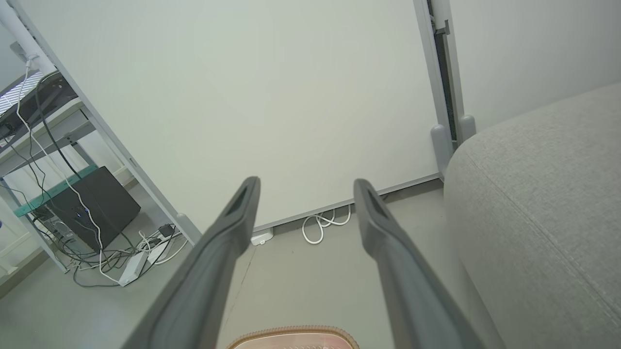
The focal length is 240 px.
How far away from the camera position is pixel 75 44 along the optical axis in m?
0.64

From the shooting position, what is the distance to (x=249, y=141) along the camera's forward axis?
0.76 meters

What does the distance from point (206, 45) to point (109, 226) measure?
178.9cm

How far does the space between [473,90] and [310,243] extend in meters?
0.69

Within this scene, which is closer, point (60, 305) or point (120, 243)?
point (60, 305)

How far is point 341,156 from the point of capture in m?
0.76

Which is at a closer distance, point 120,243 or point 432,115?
point 432,115

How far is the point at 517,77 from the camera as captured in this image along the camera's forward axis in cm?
60.4

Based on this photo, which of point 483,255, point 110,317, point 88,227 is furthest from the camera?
point 88,227

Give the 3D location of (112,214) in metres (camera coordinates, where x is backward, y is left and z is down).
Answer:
(-1.840, 1.548, 0.324)

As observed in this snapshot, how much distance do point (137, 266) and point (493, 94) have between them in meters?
1.64

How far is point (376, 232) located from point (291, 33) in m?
0.64

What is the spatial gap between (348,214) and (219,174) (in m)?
0.49

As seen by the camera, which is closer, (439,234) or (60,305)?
(439,234)

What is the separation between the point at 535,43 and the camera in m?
0.56

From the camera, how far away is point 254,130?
2.410 feet

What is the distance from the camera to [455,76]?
61.6 centimetres

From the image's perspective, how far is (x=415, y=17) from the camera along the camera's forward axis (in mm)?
558

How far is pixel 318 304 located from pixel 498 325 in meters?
0.43

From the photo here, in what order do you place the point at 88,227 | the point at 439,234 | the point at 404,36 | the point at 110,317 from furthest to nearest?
1. the point at 88,227
2. the point at 110,317
3. the point at 439,234
4. the point at 404,36

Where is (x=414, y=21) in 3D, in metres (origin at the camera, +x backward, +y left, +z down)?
(-0.562, -0.257, -0.369)

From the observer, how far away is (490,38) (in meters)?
0.56

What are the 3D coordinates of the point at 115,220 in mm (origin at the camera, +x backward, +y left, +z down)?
(-1840, 1528, 374)
